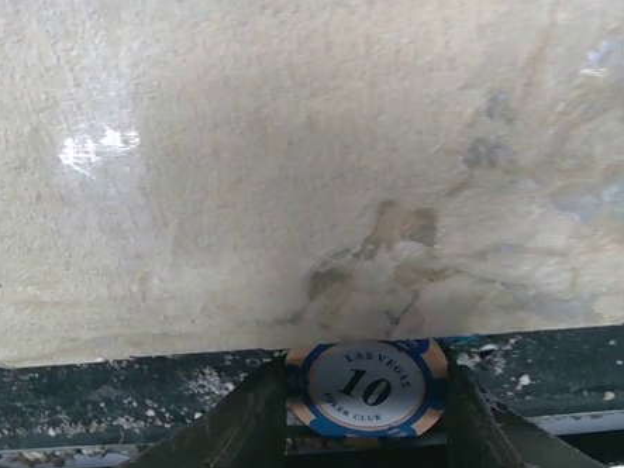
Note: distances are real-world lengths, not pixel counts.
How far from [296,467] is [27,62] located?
101 mm

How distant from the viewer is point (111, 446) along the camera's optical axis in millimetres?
148

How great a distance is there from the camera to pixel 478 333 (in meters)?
0.12

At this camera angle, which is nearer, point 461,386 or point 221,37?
point 221,37

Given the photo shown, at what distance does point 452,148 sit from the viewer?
102 millimetres

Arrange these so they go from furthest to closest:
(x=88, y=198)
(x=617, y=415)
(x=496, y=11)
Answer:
(x=617, y=415)
(x=88, y=198)
(x=496, y=11)

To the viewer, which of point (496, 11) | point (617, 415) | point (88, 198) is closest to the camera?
point (496, 11)

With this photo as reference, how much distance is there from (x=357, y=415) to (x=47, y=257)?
0.245 feet

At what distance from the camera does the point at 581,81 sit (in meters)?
0.10

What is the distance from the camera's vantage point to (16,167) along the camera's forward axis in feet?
0.36

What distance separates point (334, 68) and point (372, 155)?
16 millimetres

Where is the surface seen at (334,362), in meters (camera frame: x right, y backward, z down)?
(0.005, -0.139, 0.029)

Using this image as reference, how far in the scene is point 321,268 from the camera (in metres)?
0.12

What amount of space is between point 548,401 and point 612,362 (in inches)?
0.66

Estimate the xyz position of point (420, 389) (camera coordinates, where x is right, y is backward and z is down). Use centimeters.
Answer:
(2.5, -13.8, 3.6)

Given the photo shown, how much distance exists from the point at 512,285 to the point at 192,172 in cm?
6.3

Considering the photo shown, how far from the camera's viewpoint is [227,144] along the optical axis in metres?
0.10

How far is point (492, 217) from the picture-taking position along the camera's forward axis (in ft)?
0.35

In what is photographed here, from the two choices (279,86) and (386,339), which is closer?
(279,86)

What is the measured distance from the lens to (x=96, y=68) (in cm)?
10.1

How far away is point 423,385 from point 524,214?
0.05 metres

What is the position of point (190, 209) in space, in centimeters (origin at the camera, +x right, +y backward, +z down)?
(-2.1, -11.2, -0.4)
